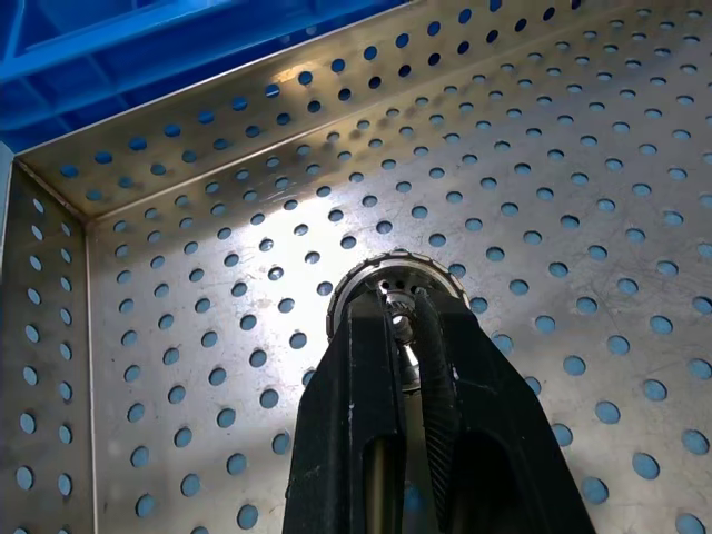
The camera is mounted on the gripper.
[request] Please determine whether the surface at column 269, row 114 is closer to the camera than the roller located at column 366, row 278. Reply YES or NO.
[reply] NO.
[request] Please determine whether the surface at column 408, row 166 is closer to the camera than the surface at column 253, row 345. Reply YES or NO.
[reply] NO.
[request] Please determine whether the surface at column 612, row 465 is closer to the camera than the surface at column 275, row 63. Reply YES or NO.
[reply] YES.
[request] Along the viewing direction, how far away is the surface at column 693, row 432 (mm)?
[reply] 113 mm.
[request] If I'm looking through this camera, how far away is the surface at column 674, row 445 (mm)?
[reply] 112 mm.
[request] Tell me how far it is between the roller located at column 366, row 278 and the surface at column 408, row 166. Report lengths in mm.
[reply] 71 mm.
